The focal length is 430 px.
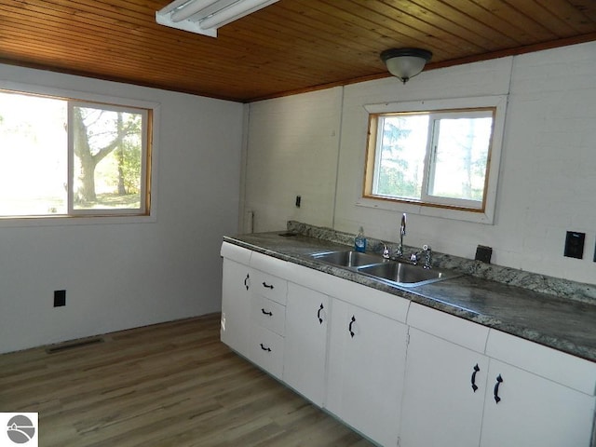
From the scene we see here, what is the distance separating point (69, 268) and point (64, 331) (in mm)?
520

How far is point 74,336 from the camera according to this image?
11.8ft

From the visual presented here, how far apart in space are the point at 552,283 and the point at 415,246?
2.80 feet

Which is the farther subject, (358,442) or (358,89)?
(358,89)

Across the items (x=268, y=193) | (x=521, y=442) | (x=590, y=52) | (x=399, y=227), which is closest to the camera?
(x=521, y=442)

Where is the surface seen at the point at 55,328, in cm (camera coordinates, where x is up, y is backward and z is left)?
(-86, -350, 198)

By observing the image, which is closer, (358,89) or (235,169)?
(358,89)

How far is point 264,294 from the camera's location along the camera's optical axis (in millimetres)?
3016

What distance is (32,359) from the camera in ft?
10.5

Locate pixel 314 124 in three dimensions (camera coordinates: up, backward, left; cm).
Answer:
(83, -359, -14)

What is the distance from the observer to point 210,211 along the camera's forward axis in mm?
4309

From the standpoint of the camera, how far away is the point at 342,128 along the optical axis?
334cm

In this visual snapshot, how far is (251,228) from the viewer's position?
14.3 feet

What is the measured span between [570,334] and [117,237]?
11.1 ft

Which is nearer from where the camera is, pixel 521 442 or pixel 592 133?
pixel 521 442

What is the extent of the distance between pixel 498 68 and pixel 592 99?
1.71 feet

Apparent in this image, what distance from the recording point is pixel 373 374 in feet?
7.51

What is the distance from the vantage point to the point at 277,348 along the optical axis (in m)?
2.93

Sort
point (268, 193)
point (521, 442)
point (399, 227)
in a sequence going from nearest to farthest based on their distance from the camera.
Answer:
point (521, 442), point (399, 227), point (268, 193)

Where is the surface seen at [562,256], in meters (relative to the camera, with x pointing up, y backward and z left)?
(-0.17, -2.16, -1.33)

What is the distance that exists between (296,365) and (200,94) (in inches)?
104

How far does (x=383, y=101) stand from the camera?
301cm

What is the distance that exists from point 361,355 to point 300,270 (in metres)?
0.65
